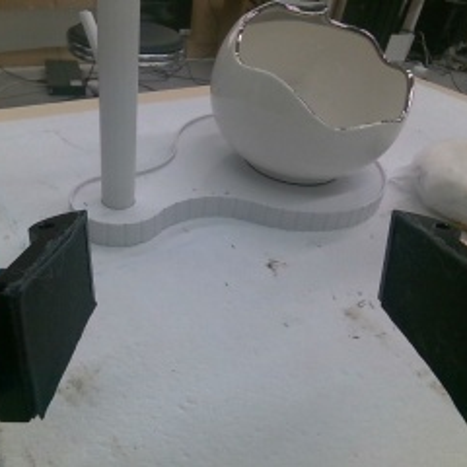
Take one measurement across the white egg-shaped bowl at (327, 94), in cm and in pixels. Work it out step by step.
True span ≈ 12.6 cm
Edge pixels: (218, 54), (392, 141)
Span in pixels = √((392 − 218)² + (141 − 54)²) = 195 px
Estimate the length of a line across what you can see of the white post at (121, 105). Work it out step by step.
True span ≈ 1.9 cm
Edge pixels: (100, 105), (137, 105)
Span in pixels = 137 − 100 = 37 px
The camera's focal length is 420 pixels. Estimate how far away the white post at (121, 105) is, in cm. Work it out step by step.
Depth = focal length × true span / span in pixels = 420 × 1.9 / 37 = 21.6 cm
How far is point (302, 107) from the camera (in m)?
0.24
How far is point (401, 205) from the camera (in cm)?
32.7
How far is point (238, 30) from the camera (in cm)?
27.1
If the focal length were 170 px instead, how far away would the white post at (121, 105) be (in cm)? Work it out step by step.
Depth = focal length × true span / span in pixels = 170 × 1.9 / 37 = 8.7 cm
